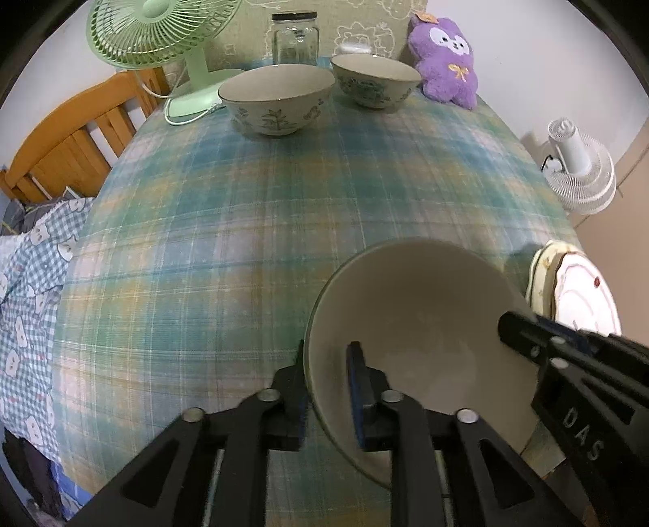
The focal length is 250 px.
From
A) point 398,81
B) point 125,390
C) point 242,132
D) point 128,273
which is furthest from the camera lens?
point 242,132

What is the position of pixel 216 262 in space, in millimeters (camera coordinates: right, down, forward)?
(-89, -17, 188)

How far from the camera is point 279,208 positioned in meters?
0.210

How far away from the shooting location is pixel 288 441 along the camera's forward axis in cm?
6.3

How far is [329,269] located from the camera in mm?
190

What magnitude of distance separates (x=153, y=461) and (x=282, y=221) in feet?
0.630

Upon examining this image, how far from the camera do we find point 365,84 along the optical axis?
229 mm

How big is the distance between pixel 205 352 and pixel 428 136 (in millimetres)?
351

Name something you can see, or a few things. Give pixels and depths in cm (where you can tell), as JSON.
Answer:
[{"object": "purple plush toy", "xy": [444, 61]}, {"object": "plain cream bowl", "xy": [422, 324], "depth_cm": 13.9}, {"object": "glass jar", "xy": [295, 39]}, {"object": "green fan", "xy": [158, 36]}]

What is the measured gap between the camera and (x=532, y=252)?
21.1 cm

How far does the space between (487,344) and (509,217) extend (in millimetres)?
192

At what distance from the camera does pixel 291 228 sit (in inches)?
7.96

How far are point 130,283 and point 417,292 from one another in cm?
23.4

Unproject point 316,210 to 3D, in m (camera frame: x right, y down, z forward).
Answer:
(-0.009, -0.063, 0.211)

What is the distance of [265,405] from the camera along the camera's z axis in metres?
0.070

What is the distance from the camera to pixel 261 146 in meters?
0.245

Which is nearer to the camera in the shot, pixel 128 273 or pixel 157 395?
pixel 157 395

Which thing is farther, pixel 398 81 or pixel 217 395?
pixel 398 81
